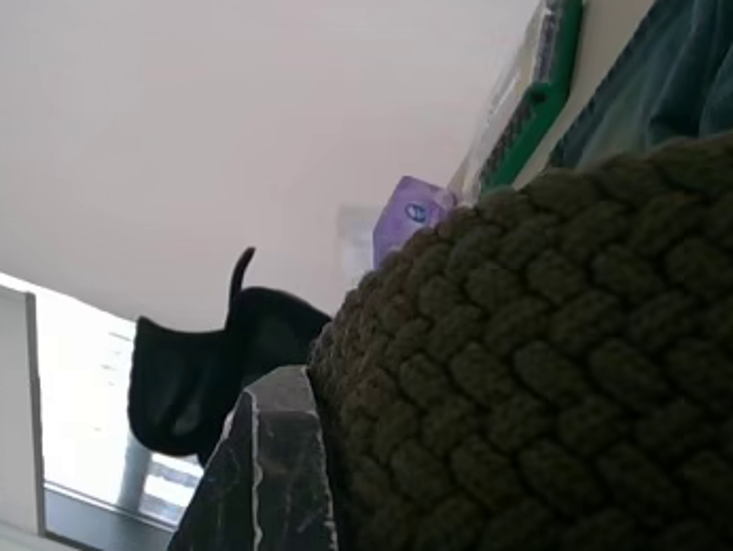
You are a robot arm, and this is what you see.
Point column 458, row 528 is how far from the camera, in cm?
6.2 cm
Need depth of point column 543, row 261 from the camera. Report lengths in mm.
68 mm
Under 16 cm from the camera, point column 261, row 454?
yes
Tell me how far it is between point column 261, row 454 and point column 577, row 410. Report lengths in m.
0.026 m
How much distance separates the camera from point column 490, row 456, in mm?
63 mm
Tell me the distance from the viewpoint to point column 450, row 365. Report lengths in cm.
6.7 cm
